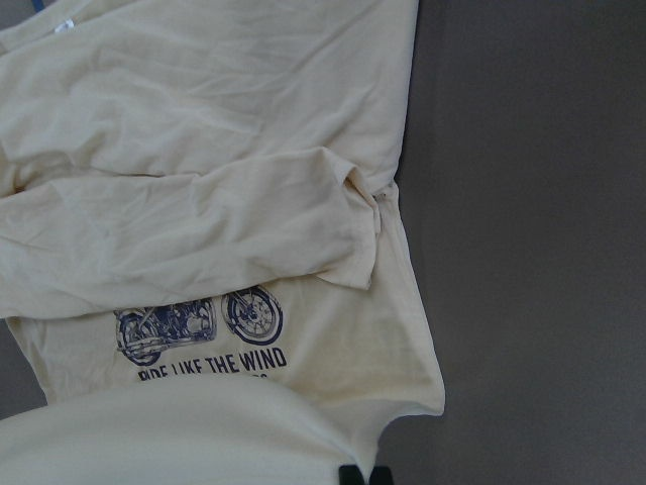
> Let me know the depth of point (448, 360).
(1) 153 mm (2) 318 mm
2
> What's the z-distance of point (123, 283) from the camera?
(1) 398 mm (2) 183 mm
1
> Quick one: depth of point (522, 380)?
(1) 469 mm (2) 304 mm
2
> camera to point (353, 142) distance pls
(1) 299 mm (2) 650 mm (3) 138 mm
1
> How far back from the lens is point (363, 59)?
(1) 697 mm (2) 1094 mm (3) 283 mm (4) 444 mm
3
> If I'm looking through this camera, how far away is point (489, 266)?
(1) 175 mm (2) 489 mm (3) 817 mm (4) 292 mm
4
